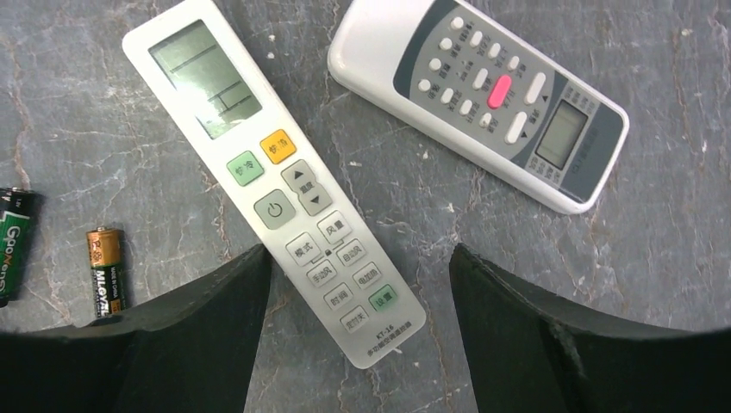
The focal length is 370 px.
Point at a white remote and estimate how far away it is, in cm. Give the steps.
Location: (191, 59)
Endpoints: (238, 207), (314, 152)
Span in pixels = sqrt((314 - 238)**2 + (207 - 152)**2) = 94 px
Physical span ~ 3.4 cm
Depth = focal length * physical span / span in pixels = 370 * 3.4 / 94 = 13.4 cm
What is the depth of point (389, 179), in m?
0.163
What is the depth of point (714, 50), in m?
0.192
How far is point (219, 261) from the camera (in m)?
0.151
